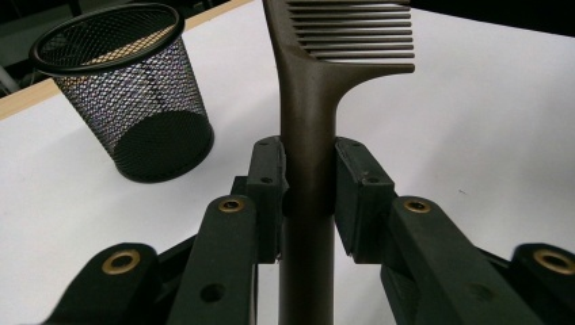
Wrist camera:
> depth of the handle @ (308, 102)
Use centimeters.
9 centimeters.
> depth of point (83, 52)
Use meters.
0.20 meters.
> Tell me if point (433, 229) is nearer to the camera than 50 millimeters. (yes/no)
No.
